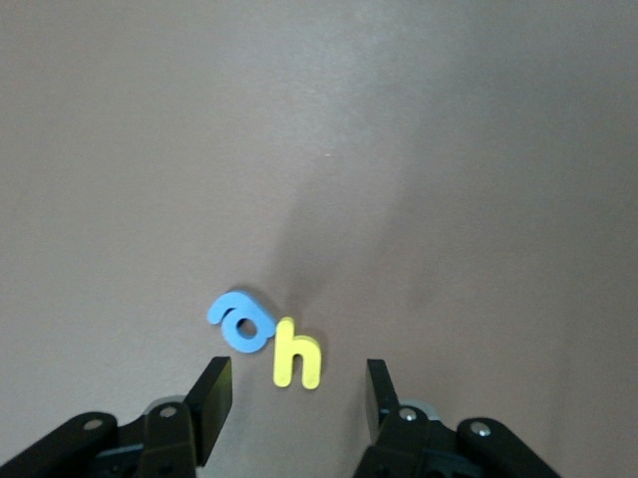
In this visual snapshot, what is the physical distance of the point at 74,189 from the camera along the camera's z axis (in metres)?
0.204

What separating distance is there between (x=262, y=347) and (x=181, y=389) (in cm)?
4.8

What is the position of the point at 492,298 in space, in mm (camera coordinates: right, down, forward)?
(86, 28, 195)

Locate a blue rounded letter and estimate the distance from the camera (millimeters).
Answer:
(239, 321), 194 millimeters

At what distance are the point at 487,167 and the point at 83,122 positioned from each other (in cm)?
21.3

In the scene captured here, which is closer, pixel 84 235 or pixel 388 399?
pixel 388 399

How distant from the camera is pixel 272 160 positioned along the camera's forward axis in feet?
0.654

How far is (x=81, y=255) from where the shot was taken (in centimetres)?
20.3

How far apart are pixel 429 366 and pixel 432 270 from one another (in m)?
0.049

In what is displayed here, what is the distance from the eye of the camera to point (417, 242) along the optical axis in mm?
196

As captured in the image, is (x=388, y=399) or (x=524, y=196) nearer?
(x=388, y=399)

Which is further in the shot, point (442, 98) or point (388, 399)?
point (442, 98)

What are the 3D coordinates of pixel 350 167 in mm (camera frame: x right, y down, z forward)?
(14, -39, 198)

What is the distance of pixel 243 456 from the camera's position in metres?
0.198

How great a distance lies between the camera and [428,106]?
197 millimetres

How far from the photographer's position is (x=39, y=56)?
205mm

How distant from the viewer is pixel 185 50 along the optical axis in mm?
202
